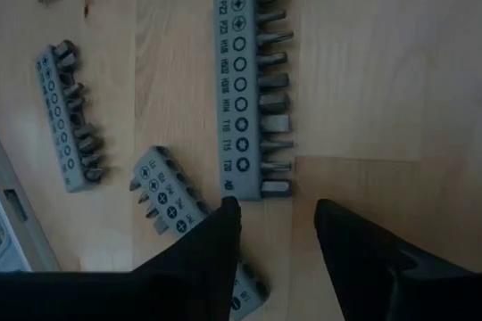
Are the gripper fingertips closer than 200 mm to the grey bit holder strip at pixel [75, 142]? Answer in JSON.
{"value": true}
